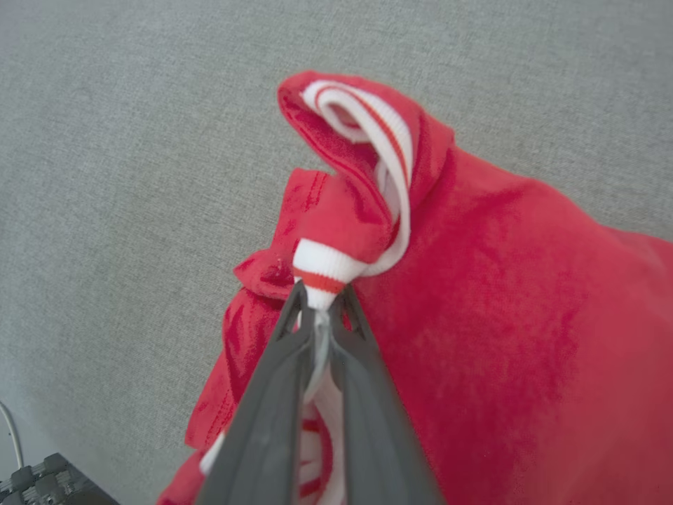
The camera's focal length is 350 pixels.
Input: I need the actual distance from point <197, 218> to point <632, 172>, not the on-screen one.
[a] 503 millimetres [b] 324 millimetres [c] 135 millimetres [d] 209 millimetres
Output: [d]
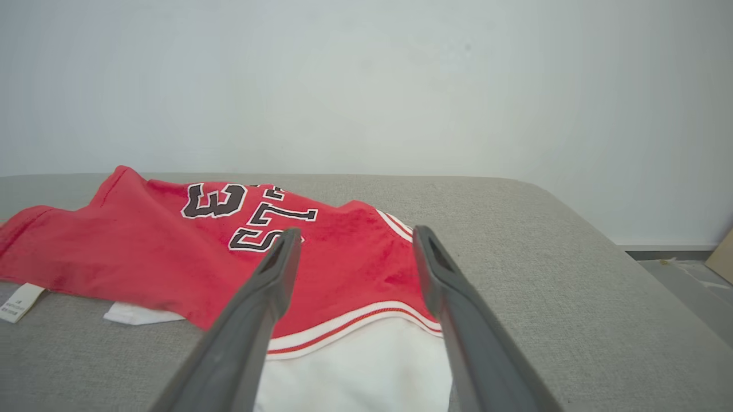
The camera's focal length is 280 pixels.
Input: I need the actual distance from point <499, 164> to point <335, 221>, not the on-screen one.
[a] 2125 millimetres [b] 1077 millimetres [c] 546 millimetres
Output: [c]
